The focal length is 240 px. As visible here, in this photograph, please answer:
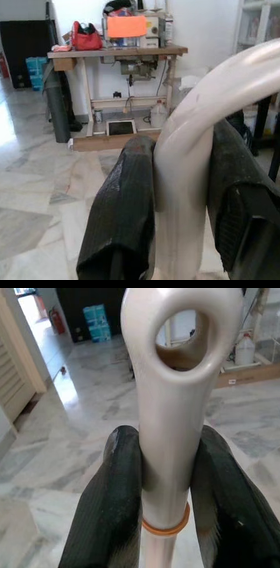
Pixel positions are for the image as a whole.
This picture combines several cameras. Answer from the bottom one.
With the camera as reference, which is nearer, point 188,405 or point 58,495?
point 188,405

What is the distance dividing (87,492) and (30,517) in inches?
45.00

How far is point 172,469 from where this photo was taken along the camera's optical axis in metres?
0.08

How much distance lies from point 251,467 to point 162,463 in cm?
109.9

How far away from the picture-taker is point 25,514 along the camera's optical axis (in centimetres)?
106.6

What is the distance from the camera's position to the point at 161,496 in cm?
9.0

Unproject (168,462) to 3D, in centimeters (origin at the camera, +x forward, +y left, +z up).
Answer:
(7.7, -0.9, -1.1)

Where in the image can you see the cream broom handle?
[169,404]

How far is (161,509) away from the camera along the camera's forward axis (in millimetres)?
98

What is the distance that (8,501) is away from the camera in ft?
3.77

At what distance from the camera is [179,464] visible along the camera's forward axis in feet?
0.26

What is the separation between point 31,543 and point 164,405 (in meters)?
1.08

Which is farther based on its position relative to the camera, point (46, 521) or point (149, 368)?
point (46, 521)

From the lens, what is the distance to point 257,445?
1.15 meters

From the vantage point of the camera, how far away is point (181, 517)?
11.1 cm

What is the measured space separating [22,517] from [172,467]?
3.839ft

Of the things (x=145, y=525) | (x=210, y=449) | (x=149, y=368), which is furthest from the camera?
(x=145, y=525)

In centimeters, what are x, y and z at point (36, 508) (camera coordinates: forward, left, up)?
(108.3, 46.4, -36.1)
